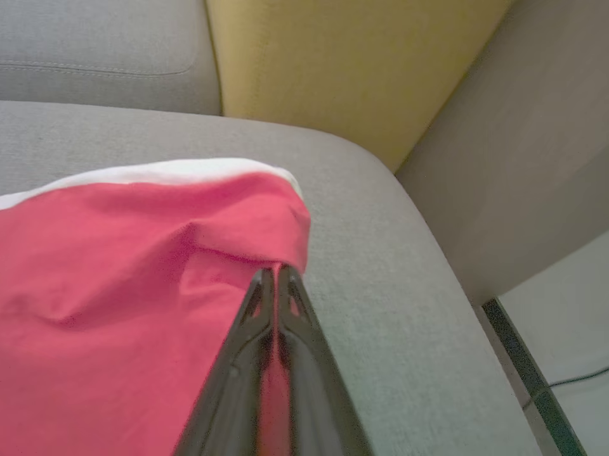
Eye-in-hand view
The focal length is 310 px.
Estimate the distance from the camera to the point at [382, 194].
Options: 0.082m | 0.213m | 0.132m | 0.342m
0.342m
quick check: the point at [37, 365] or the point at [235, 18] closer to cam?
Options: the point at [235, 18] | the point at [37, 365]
the point at [37, 365]
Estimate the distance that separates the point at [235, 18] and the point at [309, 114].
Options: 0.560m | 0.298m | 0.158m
0.158m
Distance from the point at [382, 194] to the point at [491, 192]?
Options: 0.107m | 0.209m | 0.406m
0.209m
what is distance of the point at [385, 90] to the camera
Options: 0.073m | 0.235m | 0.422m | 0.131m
0.422m
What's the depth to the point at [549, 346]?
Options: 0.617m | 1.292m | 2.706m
0.617m
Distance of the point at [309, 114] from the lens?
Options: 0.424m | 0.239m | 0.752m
0.424m
